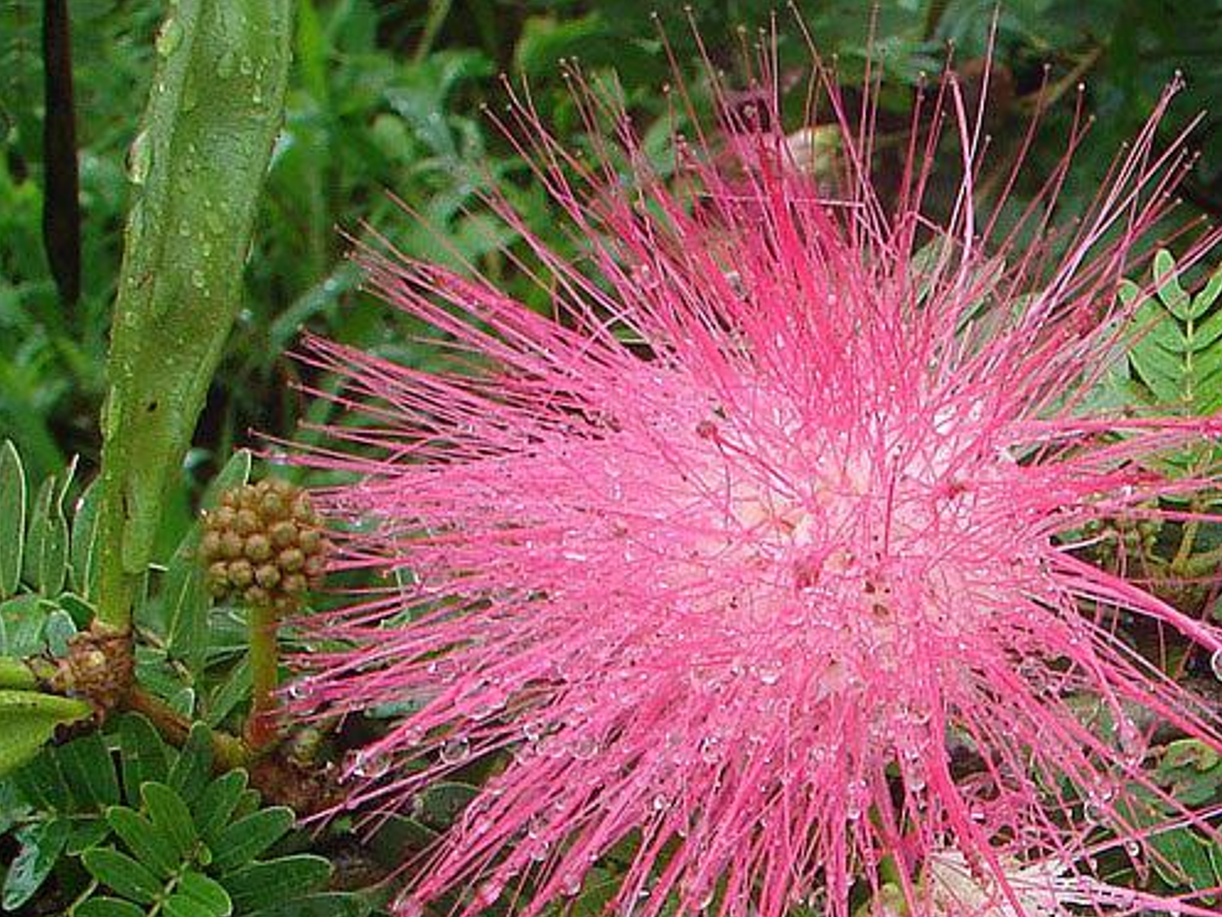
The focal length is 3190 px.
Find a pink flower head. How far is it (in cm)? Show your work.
Location: (763, 537)
Endpoints: (357, 780), (1161, 205)
Apparent size = sqrt((1161 - 357)**2 + (780 - 205)**2) = 988 px
True size ~ 6.7 cm
Distance from the camera = focal length * true size / apparent size = 3190 * 6.7 / 988 = 21.6 cm
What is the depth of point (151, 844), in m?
0.215
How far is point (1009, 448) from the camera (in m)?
0.218
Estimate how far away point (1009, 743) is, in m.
0.213
